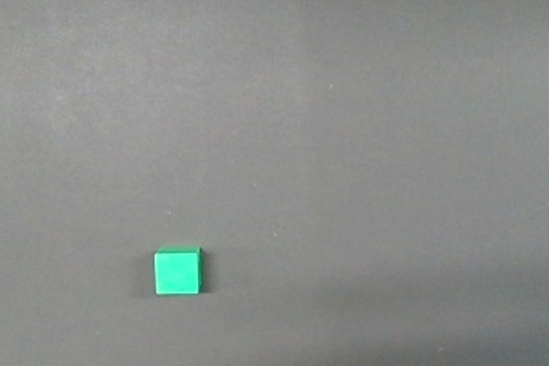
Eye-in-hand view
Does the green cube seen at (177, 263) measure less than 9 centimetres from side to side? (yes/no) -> Yes
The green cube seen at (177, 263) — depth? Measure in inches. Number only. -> 21.4
